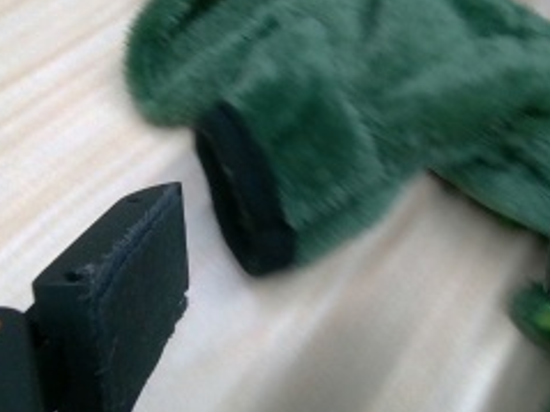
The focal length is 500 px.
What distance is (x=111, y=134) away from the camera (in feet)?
0.605

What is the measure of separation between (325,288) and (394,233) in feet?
0.099

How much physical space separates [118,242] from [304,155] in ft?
0.229

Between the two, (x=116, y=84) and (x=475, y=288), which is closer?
(x=475, y=288)

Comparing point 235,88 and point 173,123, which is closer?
point 235,88

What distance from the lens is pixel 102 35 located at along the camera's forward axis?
207 millimetres

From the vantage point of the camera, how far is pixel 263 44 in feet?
0.508

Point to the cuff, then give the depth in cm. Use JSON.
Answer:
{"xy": [242, 187], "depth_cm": 13.6}

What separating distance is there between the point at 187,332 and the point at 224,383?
1.8 centimetres

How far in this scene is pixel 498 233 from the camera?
0.164 m

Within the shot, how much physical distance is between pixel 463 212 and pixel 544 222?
27 millimetres

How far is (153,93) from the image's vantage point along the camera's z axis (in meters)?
0.183

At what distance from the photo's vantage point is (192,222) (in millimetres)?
168

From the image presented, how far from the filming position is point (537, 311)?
14.4cm

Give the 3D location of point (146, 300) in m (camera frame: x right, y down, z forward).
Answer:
(-0.020, 0.015, 0.083)

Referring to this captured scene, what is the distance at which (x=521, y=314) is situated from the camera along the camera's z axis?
0.147m

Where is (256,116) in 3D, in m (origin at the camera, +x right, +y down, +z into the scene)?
(-0.005, -0.025, 0.138)
